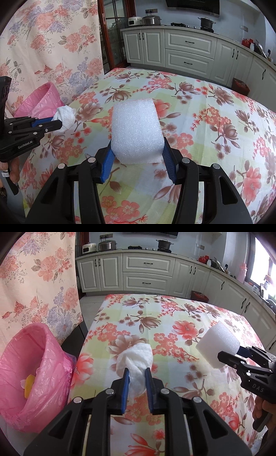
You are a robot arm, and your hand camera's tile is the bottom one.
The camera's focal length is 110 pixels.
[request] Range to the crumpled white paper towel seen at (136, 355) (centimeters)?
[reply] 12.4 cm
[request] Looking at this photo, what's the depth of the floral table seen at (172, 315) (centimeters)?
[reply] 30.3 cm
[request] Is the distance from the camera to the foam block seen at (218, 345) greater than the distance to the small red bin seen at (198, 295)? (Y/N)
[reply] N
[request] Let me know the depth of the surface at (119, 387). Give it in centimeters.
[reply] 8.4 cm
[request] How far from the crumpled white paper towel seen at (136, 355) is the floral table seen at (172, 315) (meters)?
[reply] 0.234 m
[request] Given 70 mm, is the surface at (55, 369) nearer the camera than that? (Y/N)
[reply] N
